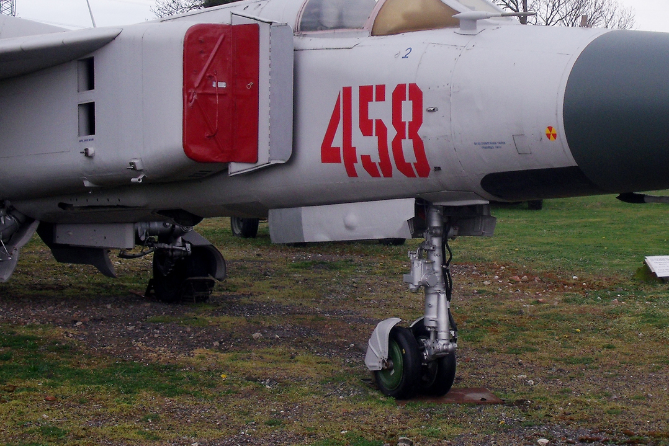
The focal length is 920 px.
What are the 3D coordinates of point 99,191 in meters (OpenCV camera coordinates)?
(-2.13, -0.29, 8.57)

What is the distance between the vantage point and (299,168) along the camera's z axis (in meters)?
6.89

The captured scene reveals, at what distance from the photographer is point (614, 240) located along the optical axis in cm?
1700

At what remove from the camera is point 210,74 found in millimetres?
6902

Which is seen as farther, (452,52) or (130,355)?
(130,355)

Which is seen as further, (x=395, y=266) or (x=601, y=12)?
(x=601, y=12)

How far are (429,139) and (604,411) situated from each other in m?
2.29

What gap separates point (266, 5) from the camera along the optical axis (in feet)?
24.4

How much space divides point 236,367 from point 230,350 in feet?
2.35

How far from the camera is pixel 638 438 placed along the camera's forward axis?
5.70m

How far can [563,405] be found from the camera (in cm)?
651

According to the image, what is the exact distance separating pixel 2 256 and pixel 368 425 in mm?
5472

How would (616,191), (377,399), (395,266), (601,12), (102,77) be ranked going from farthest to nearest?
(601,12)
(395,266)
(102,77)
(377,399)
(616,191)

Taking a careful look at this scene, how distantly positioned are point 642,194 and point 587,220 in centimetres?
1560

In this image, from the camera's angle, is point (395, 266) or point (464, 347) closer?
point (464, 347)

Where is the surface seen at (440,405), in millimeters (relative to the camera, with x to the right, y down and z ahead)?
(755, 1289, 6476)

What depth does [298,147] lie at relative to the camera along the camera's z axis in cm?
689

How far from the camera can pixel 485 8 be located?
21.3 feet

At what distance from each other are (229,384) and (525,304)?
4.82 meters

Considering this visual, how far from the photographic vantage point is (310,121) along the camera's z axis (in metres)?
6.81

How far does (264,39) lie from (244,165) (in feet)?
3.16

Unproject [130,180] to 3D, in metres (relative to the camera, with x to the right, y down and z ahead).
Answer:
(-1.69, -0.36, 7.76)

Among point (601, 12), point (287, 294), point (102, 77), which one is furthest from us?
point (601, 12)
